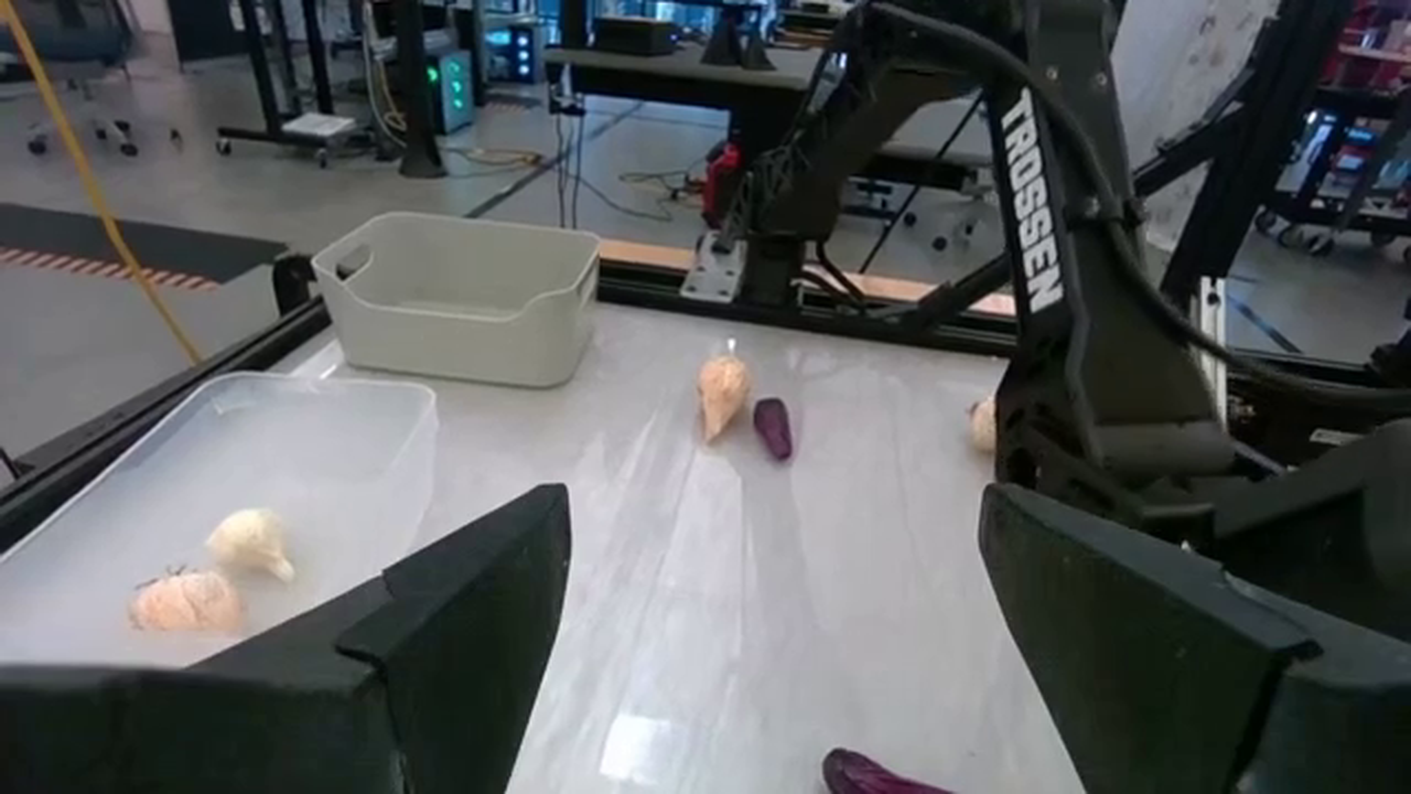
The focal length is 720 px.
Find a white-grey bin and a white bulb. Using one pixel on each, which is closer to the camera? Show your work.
White-grey bin: at (453, 267), depth ≈ 62.8 cm
White bulb: at (248, 539), depth ≈ 35.4 cm
Compare the depths: 35.4 < 62.8
Closer to the camera: white bulb
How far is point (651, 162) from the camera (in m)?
3.91
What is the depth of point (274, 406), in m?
0.42
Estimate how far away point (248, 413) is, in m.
0.41
